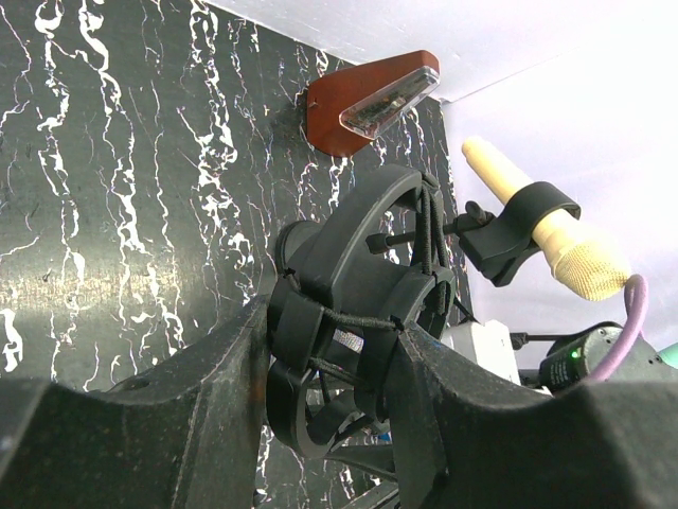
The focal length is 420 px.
lens-to-spot at pixel [121, 32] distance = 45.6 centimeters
the spot at pixel [513, 129] depth from viewpoint = 87.7 centimeters
range offset the spot at pixel [91, 138] behind the spot at pixel [31, 345] = 5.8 centimeters
the spot at pixel [144, 55] or the spot at pixel [617, 99] farther away = the spot at pixel [617, 99]
